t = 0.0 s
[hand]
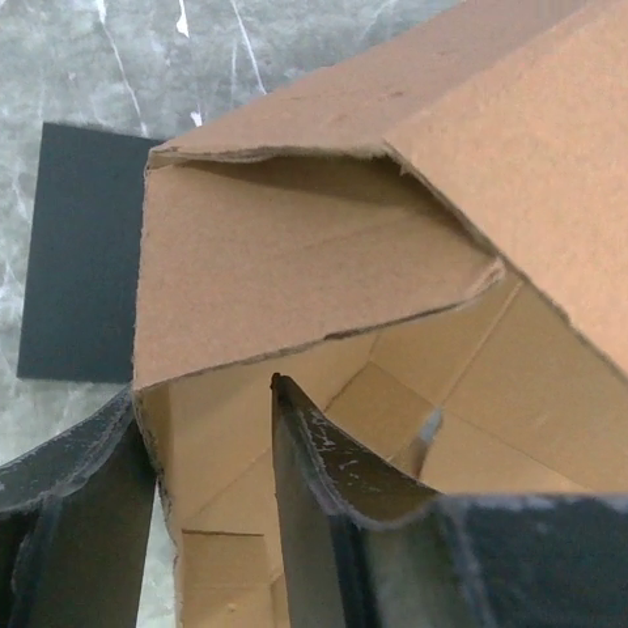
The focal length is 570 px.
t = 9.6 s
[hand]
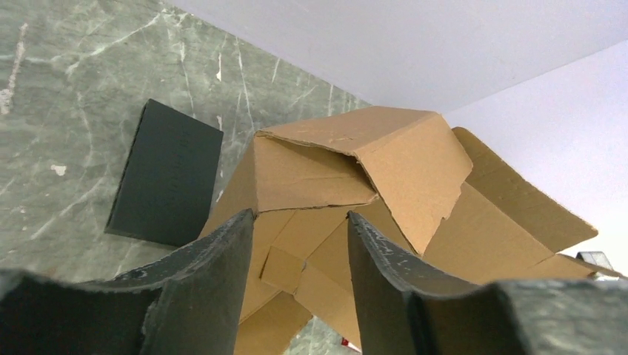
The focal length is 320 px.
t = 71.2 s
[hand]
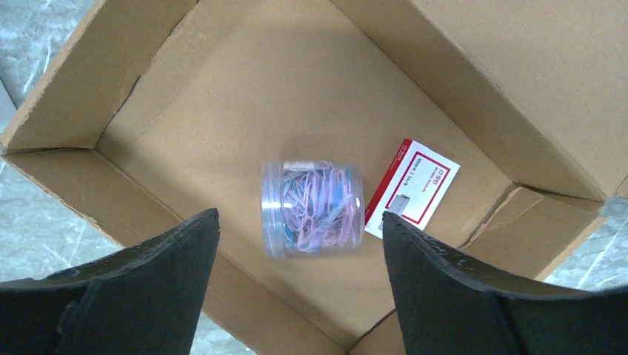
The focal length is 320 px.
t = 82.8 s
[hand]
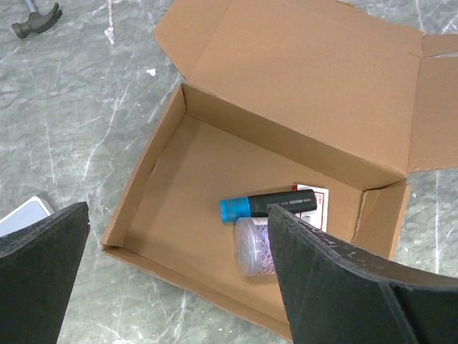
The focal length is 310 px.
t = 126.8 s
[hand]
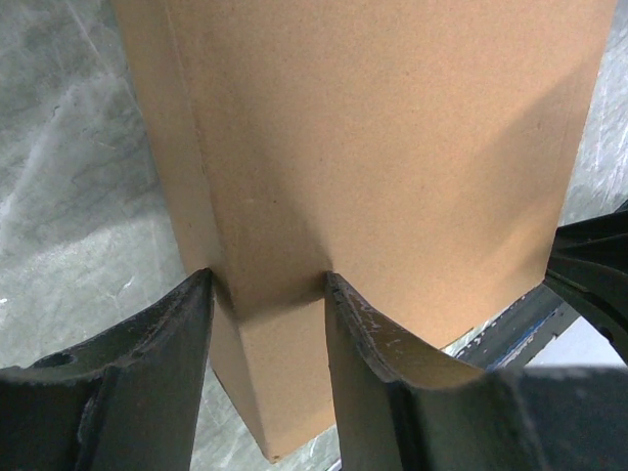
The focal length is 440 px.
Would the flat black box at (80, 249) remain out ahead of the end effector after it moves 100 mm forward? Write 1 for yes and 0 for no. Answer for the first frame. 1
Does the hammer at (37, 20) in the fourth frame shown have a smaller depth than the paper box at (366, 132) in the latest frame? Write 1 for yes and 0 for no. 0
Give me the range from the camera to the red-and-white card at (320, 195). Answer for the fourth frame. Around 353 mm.
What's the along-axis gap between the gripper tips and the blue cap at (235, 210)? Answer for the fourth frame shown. Around 104 mm.
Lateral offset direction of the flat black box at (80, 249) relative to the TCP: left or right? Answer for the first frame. Left.
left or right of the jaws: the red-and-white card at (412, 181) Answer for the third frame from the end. Right.
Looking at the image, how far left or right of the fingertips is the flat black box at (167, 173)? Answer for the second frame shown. 162 mm to the left.
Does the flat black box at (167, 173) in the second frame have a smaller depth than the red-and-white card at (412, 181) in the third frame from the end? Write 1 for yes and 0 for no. 0
